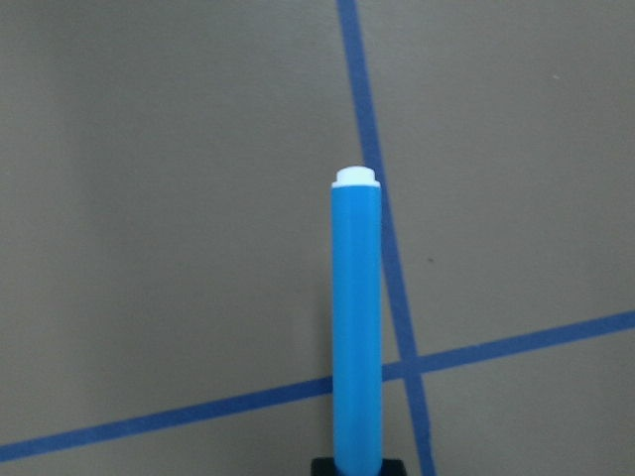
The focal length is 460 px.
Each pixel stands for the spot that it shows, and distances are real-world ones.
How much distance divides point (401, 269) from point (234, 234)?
94 millimetres

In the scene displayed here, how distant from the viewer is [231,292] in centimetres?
25.4

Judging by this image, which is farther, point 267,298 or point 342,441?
point 267,298

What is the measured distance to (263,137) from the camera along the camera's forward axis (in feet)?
0.810

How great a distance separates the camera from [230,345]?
0.255 meters

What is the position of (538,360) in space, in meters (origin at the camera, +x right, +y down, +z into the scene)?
(0.124, 0.070, 0.257)

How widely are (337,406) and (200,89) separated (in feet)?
0.579

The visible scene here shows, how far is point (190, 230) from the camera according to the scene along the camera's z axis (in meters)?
0.250

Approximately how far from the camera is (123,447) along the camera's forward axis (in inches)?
10.25

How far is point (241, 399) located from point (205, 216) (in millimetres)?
105

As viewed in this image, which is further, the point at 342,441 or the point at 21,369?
the point at 21,369

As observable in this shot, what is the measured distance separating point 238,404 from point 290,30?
0.680 ft

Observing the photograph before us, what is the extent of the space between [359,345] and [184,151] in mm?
152

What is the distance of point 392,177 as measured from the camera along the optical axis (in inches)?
9.79

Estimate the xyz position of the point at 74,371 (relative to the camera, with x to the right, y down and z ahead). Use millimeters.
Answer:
(-136, 76, 256)

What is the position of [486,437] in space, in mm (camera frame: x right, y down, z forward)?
(96, 115, 260)

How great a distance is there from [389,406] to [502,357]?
69 mm

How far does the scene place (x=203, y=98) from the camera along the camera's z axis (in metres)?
0.245

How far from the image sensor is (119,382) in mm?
258

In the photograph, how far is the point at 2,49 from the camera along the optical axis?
244 millimetres

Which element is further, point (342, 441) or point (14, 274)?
point (14, 274)
